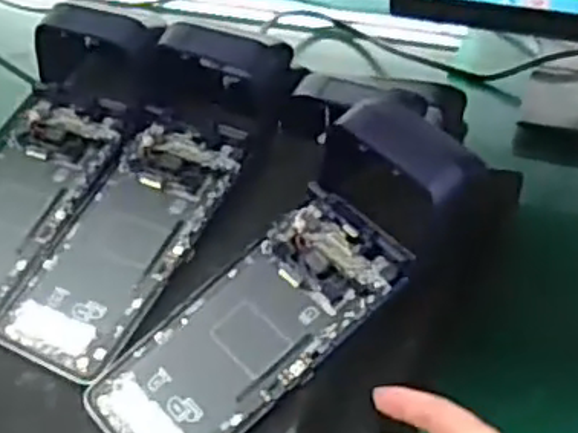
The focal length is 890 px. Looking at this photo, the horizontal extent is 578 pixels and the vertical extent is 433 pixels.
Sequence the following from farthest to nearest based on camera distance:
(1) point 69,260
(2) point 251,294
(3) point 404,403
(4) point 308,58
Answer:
(4) point 308,58 > (1) point 69,260 > (2) point 251,294 > (3) point 404,403

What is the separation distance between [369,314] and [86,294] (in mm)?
161

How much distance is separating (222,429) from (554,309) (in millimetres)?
264

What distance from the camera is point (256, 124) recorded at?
521mm

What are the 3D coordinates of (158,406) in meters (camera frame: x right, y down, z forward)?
(-0.065, 0.094, 0.440)

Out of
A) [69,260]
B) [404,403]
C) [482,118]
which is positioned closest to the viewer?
[404,403]

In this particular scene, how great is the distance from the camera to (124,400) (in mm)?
448

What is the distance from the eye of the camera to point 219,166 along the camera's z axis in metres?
0.52

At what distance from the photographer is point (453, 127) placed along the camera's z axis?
57.4cm

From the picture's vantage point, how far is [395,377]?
45.2 centimetres

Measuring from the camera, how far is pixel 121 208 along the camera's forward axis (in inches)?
20.62

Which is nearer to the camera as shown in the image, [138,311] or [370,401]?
[370,401]

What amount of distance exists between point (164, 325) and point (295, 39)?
489mm

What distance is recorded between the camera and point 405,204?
1.451 feet

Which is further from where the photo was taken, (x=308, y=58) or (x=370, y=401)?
(x=308, y=58)

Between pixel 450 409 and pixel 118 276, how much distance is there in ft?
0.67

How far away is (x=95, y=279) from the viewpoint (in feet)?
1.64

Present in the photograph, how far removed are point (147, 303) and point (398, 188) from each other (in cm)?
14.9

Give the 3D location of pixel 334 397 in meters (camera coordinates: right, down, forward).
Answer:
(0.022, 0.089, 0.432)

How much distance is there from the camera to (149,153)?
0.54m

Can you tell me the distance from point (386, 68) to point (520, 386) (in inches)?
16.76

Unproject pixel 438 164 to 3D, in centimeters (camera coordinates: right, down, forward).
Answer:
(7.3, -2.5, 43.1)

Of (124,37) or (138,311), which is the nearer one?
(138,311)
